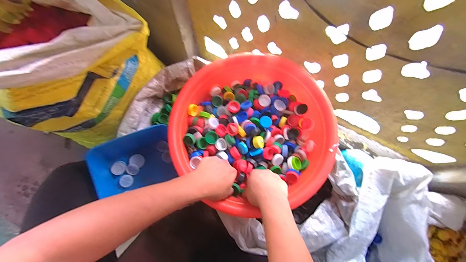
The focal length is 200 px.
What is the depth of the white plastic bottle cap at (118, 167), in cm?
53.4
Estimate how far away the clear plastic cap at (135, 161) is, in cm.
56.0
